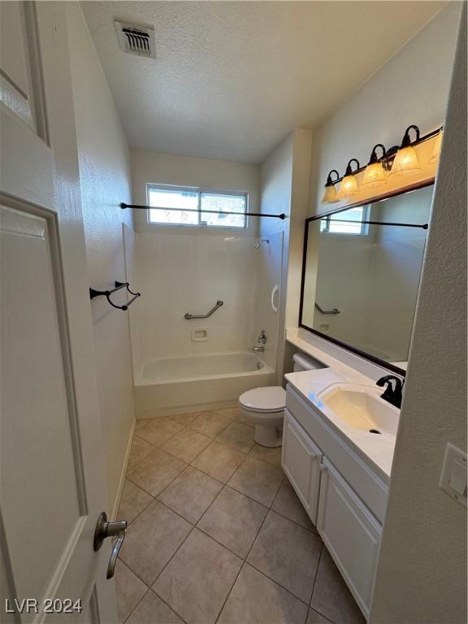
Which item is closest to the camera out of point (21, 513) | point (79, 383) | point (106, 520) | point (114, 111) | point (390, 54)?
point (21, 513)

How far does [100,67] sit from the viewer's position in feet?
5.14

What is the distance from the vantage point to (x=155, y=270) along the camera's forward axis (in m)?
3.04

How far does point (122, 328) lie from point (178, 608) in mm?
1742

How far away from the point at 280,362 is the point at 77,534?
2.28 metres

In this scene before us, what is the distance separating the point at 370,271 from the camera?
1.71 meters

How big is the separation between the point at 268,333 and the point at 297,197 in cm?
148

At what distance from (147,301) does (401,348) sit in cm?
262

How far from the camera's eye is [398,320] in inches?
59.1

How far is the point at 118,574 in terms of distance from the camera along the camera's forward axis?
1297mm

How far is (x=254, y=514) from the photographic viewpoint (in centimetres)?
161

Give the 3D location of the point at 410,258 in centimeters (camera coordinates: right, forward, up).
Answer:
(101, 143, 30)

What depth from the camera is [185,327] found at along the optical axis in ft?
10.7

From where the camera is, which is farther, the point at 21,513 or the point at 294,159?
the point at 294,159

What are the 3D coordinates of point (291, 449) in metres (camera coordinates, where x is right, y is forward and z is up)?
(0.38, 1.66, -0.91)

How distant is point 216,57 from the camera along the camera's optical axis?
58.4 inches

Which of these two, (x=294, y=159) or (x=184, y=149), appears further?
(x=184, y=149)

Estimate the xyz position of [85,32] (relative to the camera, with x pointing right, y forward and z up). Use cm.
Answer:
(-78, 132, 147)

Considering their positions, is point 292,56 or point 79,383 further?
point 292,56

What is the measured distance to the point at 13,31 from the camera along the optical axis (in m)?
0.37

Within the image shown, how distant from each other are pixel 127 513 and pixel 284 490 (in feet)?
3.50

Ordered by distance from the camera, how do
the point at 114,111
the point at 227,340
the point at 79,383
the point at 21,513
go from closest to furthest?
the point at 21,513 → the point at 79,383 → the point at 114,111 → the point at 227,340

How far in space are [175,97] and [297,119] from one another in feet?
3.28
